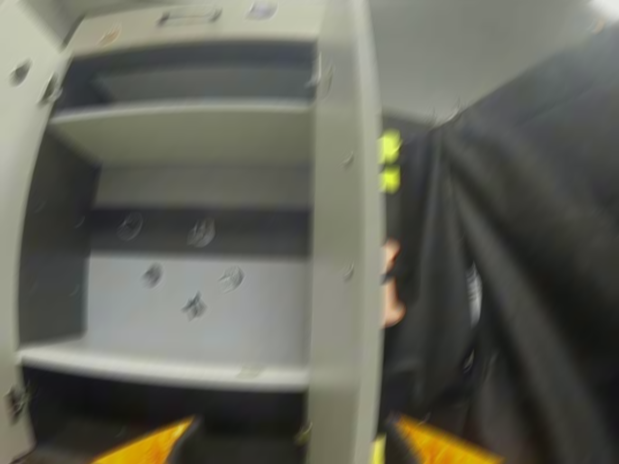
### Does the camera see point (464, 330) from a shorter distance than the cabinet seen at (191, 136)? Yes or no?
No

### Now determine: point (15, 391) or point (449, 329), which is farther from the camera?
Between point (449, 329) and point (15, 391), the one that lies farther from the camera is point (449, 329).

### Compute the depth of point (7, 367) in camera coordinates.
Seen from the camera, point (7, 367) lies at a depth of 36.9 centimetres.

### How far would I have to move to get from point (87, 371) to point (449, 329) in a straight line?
The distance separating point (87, 371) and point (449, 329) is roughly 110.3 centimetres.

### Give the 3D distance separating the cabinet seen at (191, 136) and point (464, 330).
The estimated distance from point (464, 330) to the cabinet seen at (191, 136) is 105.7 centimetres.

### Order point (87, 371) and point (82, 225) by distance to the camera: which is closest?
In this photo, of point (87, 371) and point (82, 225), the one closer to the camera is point (87, 371).

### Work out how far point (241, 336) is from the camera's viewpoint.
From where the picture was taken, point (241, 336) is about 70.7 centimetres away.

